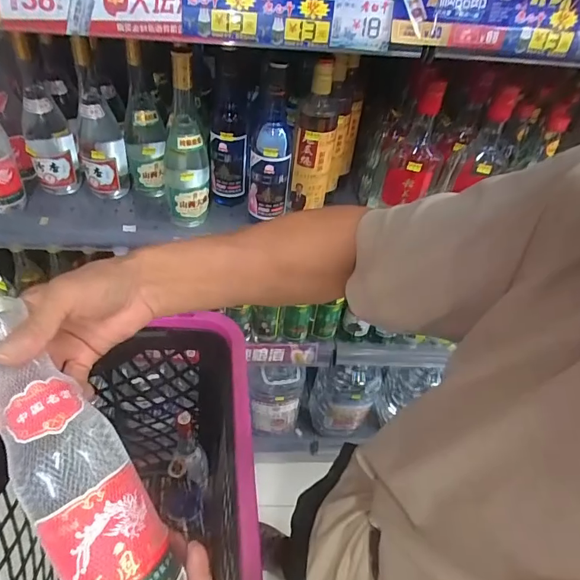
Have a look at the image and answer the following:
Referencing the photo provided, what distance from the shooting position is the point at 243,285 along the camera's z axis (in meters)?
0.367

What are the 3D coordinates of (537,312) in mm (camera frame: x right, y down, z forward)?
(126, 11, 231)

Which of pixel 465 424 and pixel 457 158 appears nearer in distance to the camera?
pixel 465 424

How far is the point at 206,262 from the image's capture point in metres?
0.353

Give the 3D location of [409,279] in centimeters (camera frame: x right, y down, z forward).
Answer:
(8.5, -0.8, 31.7)

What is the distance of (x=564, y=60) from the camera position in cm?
54.4

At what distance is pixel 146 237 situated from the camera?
2.313 ft

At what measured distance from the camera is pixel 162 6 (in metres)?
0.467

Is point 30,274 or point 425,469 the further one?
point 30,274

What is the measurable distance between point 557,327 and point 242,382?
0.504 m

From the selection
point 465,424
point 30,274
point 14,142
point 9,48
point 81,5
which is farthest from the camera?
point 30,274

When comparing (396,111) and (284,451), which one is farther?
(284,451)

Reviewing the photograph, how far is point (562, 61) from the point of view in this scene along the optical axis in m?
0.545

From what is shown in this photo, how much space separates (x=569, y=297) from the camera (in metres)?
0.217

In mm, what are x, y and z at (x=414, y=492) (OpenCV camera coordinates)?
(82, 134, 300)

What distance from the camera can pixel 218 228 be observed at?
0.726m

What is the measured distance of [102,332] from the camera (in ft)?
1.088

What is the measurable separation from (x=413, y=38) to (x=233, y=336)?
1.495 feet

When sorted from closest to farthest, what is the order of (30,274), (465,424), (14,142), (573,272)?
1. (573,272)
2. (465,424)
3. (14,142)
4. (30,274)

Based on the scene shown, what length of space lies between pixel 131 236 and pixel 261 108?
293mm

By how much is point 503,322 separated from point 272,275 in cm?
18.4

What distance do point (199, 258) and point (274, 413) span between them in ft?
2.721

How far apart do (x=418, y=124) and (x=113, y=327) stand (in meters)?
0.528
